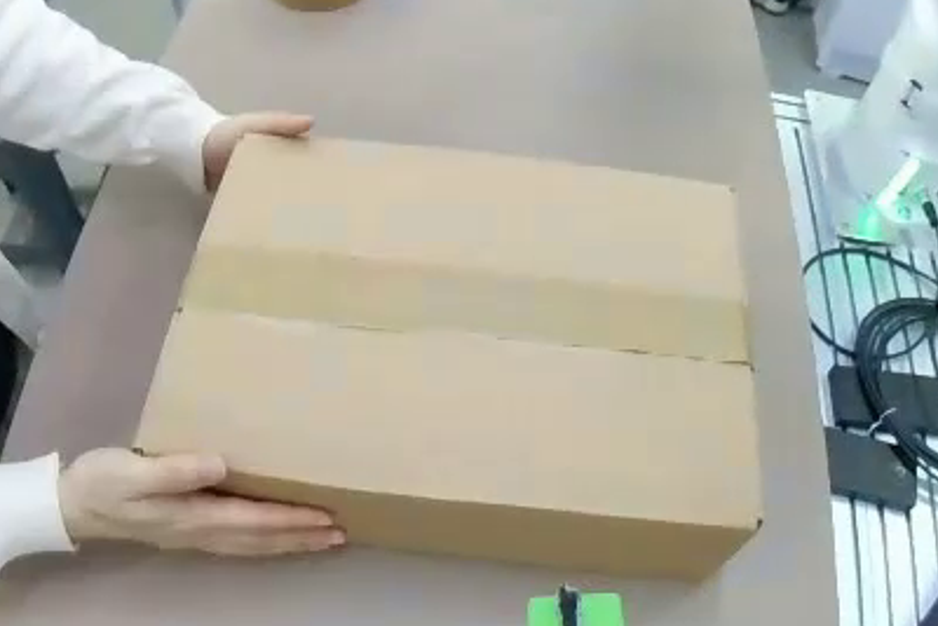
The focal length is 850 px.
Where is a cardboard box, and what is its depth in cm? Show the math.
Position in the image: (474, 355)
Edges: (174, 319), (751, 388)
Span in the image = sqrt((751 - 174)**2 + (388 - 319)**2) = 581 px
Physical span ~ 34.9 cm
Distance from the camera = focal length * physical span / span in the image = 850 * 34.9 / 581 = 51.1 cm
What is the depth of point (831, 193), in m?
0.908
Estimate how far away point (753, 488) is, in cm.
46.2
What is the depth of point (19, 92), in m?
0.545
